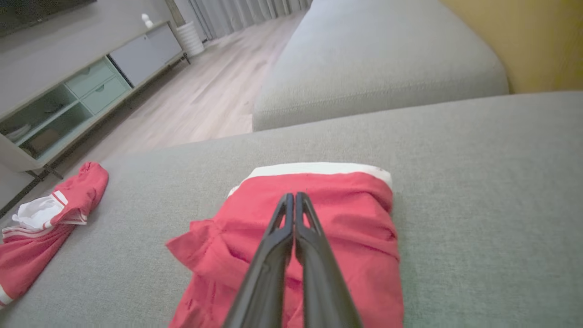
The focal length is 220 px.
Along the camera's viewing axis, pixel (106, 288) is 25 cm out.
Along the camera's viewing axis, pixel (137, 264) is 26 cm out.
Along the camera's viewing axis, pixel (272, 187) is 20 cm out.
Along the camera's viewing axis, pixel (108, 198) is 39 cm out.
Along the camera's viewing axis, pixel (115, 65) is 191 cm out.
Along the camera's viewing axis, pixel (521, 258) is 16 cm out.
